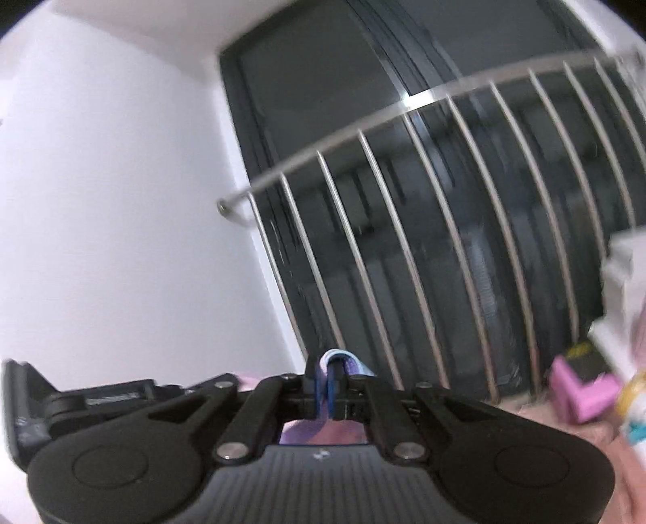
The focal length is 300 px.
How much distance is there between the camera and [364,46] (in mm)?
783

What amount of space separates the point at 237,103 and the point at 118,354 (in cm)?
105.4

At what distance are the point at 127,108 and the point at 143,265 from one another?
554mm

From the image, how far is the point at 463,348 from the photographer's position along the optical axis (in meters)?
0.77

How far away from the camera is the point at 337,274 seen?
90.9cm

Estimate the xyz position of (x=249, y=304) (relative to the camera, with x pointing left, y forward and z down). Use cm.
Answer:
(25.5, 100.5, 4.3)

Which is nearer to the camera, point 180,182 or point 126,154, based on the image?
point 126,154

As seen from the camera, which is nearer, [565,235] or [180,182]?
[565,235]

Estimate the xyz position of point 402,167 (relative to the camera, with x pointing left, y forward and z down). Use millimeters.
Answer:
(-218, 769, -345)

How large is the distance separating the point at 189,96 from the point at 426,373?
4.435 ft

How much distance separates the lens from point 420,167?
748 mm

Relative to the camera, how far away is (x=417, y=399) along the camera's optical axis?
0.08 metres

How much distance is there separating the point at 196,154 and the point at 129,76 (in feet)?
1.42

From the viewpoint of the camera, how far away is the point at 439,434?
6.5 centimetres

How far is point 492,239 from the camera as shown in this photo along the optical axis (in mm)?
697

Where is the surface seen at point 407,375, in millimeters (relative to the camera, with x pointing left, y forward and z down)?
(-245, 841, 246)

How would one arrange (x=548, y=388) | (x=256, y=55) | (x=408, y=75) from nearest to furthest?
(x=548, y=388) → (x=408, y=75) → (x=256, y=55)

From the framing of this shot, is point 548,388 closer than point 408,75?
Yes

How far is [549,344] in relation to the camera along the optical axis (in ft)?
2.06

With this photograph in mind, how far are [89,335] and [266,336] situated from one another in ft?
2.00

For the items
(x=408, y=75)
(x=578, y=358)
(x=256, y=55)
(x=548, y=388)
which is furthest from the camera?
(x=256, y=55)

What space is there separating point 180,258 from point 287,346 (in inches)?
19.67

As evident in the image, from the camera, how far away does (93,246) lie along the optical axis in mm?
566
